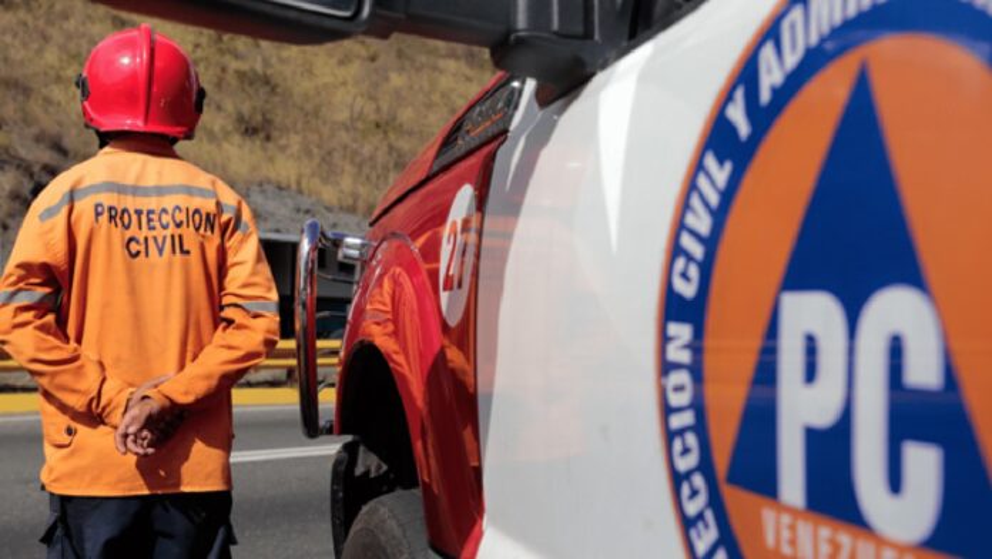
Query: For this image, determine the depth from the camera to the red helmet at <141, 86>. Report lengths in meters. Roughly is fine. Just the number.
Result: 3.8
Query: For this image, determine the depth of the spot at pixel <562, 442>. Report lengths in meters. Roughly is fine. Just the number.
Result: 2.6
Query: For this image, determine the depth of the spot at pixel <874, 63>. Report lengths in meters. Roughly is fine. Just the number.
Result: 2.2
